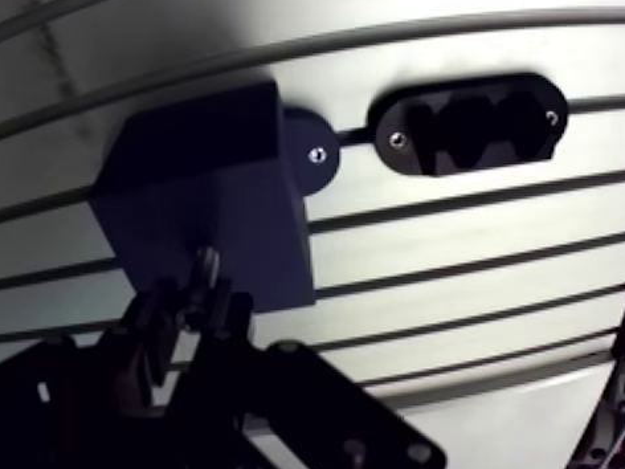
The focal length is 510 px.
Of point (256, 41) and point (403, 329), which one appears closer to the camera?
point (256, 41)

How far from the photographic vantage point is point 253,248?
0.195 meters

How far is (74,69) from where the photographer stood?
214mm

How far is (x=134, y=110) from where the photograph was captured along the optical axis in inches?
9.10

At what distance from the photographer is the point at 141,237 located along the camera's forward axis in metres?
0.189

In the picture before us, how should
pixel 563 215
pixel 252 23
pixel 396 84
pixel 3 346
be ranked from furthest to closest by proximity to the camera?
pixel 3 346 → pixel 563 215 → pixel 396 84 → pixel 252 23

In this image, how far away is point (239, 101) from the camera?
0.215m

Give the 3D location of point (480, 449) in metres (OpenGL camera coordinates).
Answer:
(0.161, -0.202, -0.433)

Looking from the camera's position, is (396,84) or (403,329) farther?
(403,329)

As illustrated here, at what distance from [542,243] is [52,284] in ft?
1.021

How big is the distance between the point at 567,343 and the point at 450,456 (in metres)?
0.160

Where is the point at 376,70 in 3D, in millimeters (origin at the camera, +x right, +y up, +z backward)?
(30, 76, -227)

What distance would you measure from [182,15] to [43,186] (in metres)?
0.124

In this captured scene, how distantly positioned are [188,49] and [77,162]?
8.7 cm

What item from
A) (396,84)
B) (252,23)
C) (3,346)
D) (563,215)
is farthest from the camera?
(3,346)

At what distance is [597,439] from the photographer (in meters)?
0.429

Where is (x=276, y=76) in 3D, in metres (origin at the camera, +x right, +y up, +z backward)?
(-0.016, 0.073, -0.227)

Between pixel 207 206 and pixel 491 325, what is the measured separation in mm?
239

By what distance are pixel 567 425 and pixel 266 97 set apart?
0.417m

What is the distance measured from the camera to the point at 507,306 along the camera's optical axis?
0.327 m

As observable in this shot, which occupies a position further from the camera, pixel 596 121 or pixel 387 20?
pixel 596 121

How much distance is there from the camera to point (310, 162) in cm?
24.2

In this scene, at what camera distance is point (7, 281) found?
29.8 cm
